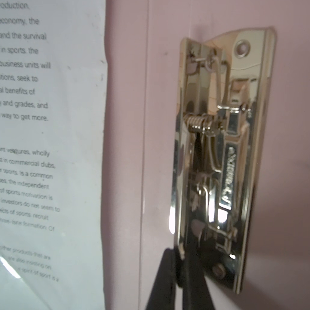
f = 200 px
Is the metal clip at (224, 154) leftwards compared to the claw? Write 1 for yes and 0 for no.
0
